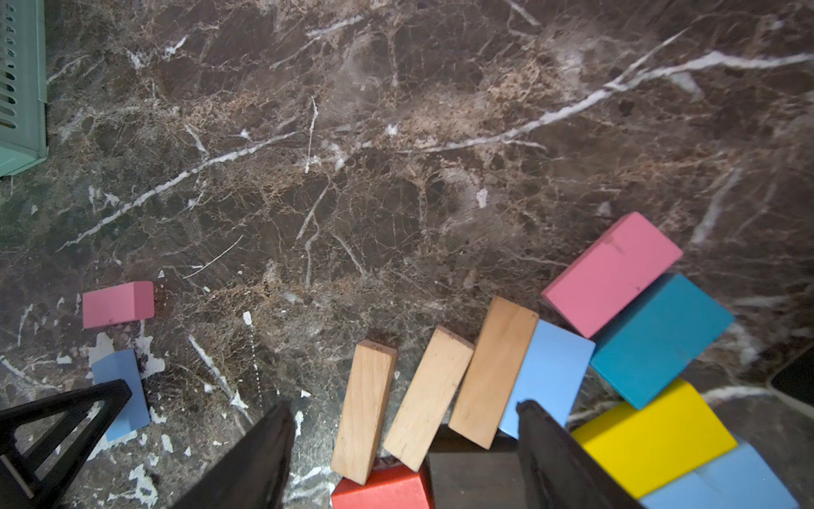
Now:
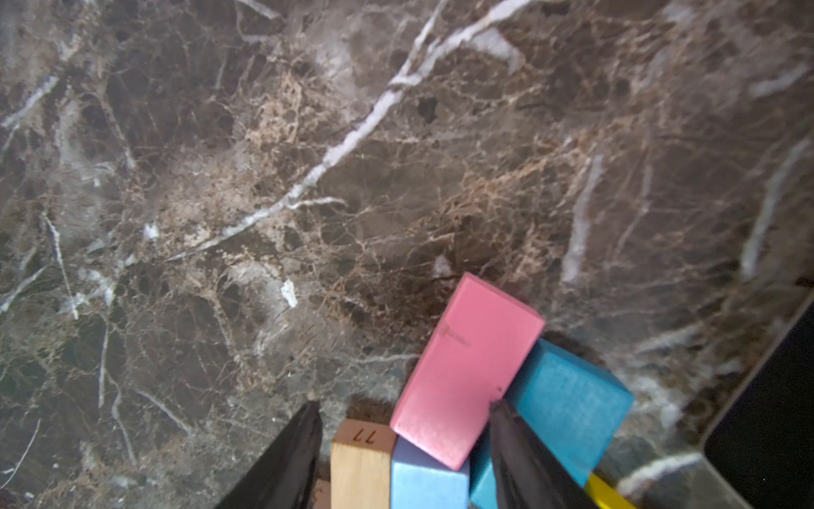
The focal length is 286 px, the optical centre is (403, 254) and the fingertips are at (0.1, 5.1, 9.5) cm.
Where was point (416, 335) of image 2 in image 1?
[570, 251]
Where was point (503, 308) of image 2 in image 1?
[656, 236]
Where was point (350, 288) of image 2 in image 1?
[530, 206]
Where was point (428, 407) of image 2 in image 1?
[577, 288]
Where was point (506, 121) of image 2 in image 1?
[679, 130]
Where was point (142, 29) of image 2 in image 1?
[438, 6]
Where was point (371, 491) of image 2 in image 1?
[513, 339]
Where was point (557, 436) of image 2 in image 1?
[669, 332]
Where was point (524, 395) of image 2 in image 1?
[650, 302]
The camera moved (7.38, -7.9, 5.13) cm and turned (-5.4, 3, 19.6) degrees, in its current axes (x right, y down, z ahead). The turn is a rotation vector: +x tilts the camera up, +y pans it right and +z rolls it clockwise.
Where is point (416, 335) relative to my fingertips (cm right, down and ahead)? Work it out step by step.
Same point in image 1: (570, 251)
Lens distortion: small
Without the rotation = (570, 251) rotated by (5.4, -3, -19.6) degrees = (538, 172)
Disparity in y = 172 − 335 = -163 px
Pixels from centre = 172 − 254 = -82 px
Depth = (focal length × move down − pixels from centre × move ahead) / disparity = (286 × (-7.9) − (-82) × 5.13) / (-163) = (-2259.4 − (-420.66)) / (-163) = -1838.74 / (-163) = 11.3 cm
Right of the camera ≈ 0.5 cm
Down from the camera ≈ 3.0 cm
Offset = (right, down, depth) − fingertips = (0.5, 3.0, 11.3) − (0.1, 5.1, 9.5) = (0.4, -2.1, 1.8) cm
Is that point where the fingertips would close? no
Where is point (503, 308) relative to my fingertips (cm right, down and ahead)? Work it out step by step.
Same point in image 1: (656, 236)
Lens distortion: small
Without the rotation = (656, 236) rotated by (5.4, -3, -19.6) degrees = (612, 130)
Disparity in y = 130 − 308 = -178 px
Pixels from centre = 130 − 254 = -124 px
Depth = (focal length × move down − pixels from centre × move ahead) / disparity = (286 × (-7.9) − (-124) × 5.13) / (-178) = (-2259.4 − (-636.12)) / (-178) = -1623.28 / (-178) = 9.1 cm
Right of the camera = (x − centre x) × depth / focal length = (503 − 403) × 9.1 / 286 = 3.2 cm
Down from the camera = (y − centre y) × depth / focal length = (308 − 254) × 9.1 / 286 = 1.7 cm
Offset = (right, down, depth) − fingertips = (3.2, 1.7, 9.1) − (0.1, 5.1, 9.5) = (3.1, -3.4, -0.4) cm
Is that point where the fingertips would close? no
